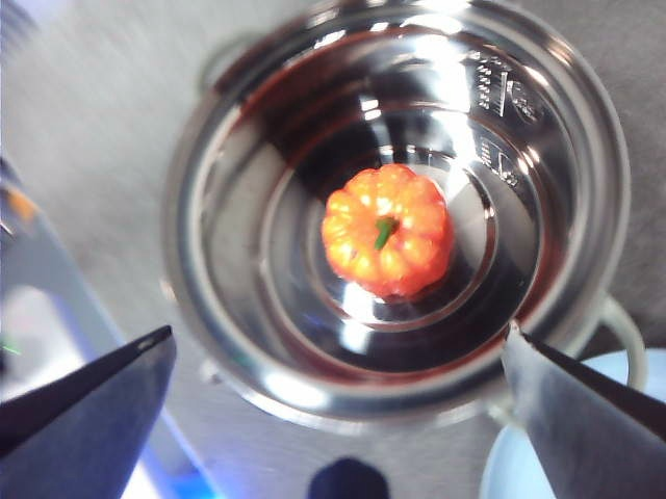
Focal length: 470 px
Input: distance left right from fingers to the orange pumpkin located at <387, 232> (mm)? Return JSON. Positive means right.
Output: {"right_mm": 26}
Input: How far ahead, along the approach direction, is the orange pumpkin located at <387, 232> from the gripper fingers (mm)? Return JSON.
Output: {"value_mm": 126}
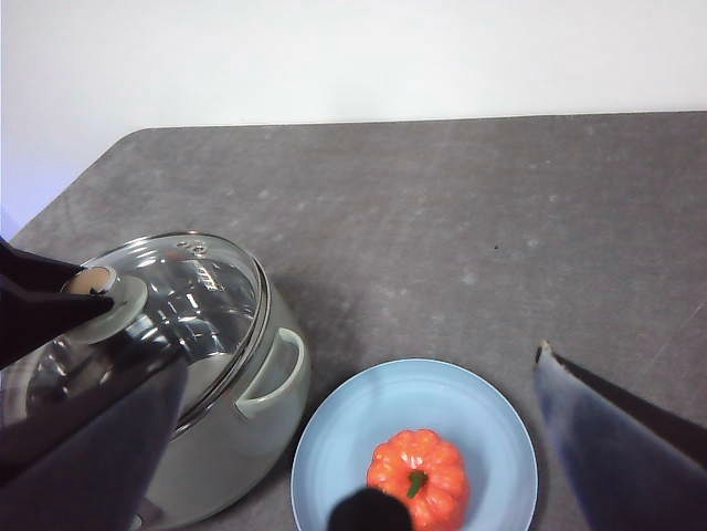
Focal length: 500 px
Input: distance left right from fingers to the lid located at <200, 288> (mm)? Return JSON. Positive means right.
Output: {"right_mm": -165}
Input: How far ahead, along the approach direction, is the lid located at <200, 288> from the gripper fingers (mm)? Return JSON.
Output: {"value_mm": 351}
